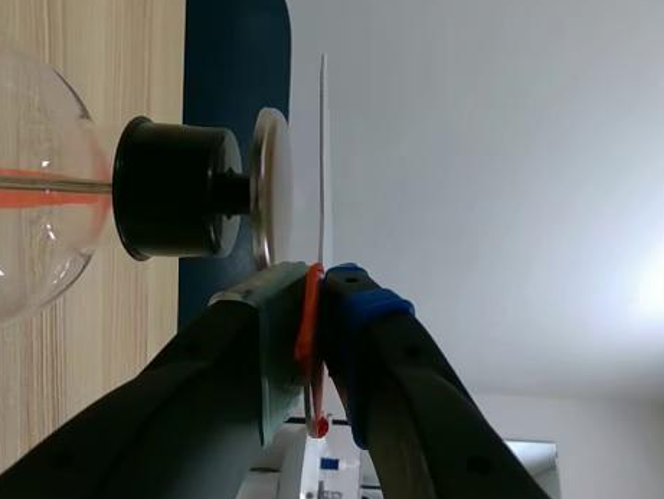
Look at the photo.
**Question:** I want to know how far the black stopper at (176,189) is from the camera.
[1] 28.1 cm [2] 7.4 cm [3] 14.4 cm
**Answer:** 3

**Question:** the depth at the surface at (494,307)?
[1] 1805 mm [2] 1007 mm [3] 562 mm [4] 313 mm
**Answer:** 1

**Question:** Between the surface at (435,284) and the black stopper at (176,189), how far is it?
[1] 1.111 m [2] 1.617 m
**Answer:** 2

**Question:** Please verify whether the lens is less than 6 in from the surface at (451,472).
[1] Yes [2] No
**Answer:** 1

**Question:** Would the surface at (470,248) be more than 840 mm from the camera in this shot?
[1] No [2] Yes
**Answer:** 2

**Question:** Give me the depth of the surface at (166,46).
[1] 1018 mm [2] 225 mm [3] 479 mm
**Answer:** 3

